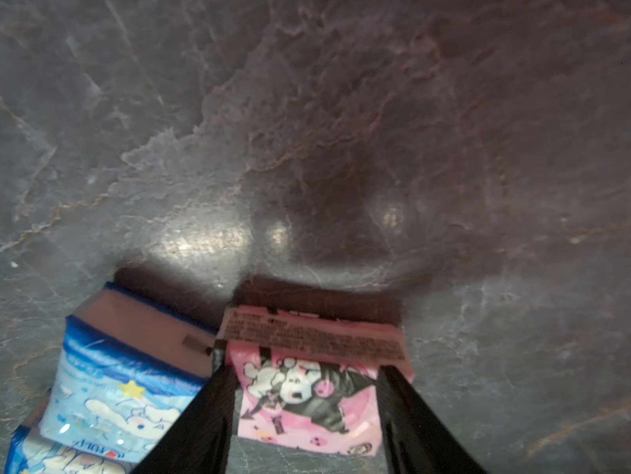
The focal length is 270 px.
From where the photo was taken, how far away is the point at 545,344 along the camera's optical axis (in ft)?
0.41

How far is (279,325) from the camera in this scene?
0.10 meters

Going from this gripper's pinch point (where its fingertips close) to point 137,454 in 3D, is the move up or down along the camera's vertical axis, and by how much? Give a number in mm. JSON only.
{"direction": "down", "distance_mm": 40}

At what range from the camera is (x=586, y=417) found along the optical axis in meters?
0.16

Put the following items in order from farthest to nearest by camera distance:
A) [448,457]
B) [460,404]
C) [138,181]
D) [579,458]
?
[579,458], [460,404], [138,181], [448,457]

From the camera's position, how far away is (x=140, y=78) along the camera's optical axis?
0.232 ft

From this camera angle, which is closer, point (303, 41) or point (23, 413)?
point (303, 41)

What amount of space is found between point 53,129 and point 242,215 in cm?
6.1

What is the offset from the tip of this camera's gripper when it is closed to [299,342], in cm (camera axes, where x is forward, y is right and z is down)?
(0.2, -0.2, -1.3)

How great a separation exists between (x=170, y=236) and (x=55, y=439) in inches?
4.10

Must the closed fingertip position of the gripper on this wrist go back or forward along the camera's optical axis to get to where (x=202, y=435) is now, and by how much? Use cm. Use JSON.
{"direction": "back", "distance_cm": 2.7}

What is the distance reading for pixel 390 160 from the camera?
0.08 metres

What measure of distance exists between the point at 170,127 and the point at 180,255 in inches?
1.73

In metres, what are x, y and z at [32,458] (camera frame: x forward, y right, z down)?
(0.118, -0.131, 0.096)

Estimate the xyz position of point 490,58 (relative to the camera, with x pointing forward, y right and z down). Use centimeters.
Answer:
(7.2, 4.6, -4.4)

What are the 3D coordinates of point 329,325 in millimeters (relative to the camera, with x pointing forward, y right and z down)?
(109, 5, 33)

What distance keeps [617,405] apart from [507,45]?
18.7cm

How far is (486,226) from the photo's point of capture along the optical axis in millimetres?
96

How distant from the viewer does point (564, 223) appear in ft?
0.32

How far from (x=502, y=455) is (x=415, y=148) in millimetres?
200

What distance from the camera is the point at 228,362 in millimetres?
91

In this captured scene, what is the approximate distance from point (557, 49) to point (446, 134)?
31mm

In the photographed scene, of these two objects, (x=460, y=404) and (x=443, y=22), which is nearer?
(x=443, y=22)

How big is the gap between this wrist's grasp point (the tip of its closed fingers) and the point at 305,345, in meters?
0.01

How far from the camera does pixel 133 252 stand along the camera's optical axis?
9.8 centimetres

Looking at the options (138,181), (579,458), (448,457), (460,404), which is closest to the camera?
(448,457)

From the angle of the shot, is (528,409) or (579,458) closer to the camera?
(528,409)
